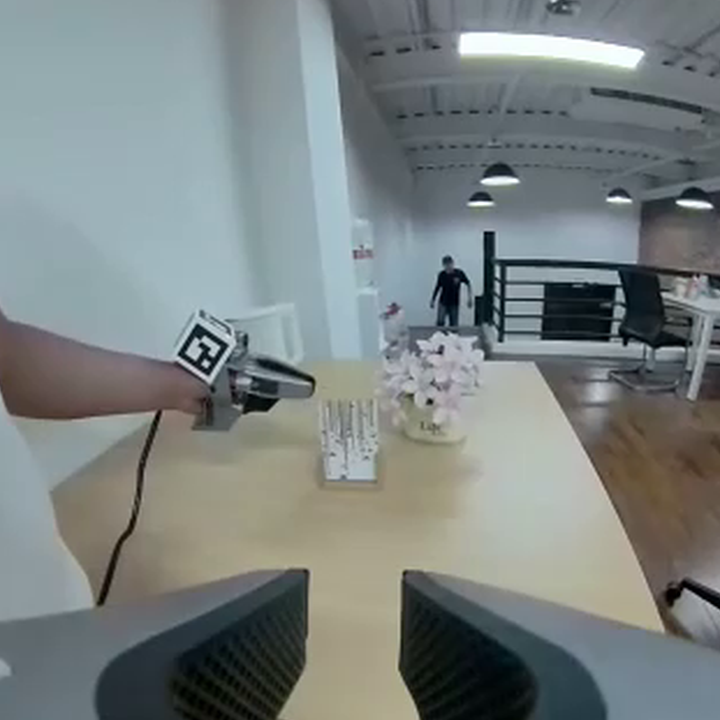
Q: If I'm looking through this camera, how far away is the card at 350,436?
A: Looks like 20.3 inches.
